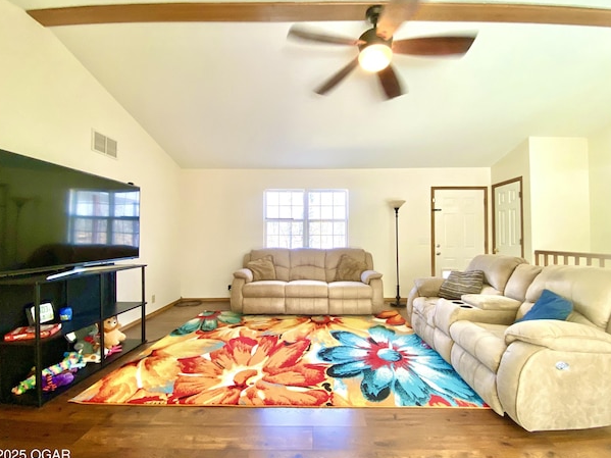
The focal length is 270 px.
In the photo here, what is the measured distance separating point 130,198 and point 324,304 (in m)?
2.70

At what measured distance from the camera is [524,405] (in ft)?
4.80

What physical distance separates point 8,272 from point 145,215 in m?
1.99

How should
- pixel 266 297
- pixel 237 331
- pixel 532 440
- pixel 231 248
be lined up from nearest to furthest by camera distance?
pixel 532 440 → pixel 237 331 → pixel 266 297 → pixel 231 248

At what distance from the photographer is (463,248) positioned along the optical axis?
465 centimetres

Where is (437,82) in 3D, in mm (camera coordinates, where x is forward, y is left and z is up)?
(2833, -1401, 1559)

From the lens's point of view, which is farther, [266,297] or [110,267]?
[266,297]

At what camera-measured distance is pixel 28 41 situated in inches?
86.9

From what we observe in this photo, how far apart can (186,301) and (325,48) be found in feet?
14.0

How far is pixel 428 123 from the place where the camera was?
353cm

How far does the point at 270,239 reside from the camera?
15.9 ft

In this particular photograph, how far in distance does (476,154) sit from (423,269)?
2.08 m

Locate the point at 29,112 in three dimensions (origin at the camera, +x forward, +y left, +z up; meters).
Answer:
(2.23, 2.23, 0.94)

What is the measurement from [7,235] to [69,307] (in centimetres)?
84

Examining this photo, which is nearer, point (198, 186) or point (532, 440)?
point (532, 440)

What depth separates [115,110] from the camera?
317 cm

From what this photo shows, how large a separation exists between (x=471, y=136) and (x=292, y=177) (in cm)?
284

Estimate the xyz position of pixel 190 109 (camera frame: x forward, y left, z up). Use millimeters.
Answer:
(3290, 1391, 1443)

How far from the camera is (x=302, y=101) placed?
10.3 ft

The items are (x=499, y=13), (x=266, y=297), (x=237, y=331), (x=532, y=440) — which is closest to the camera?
(x=532, y=440)

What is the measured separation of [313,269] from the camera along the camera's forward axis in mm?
4395

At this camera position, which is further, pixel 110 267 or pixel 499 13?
pixel 110 267

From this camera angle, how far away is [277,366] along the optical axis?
2.30 metres
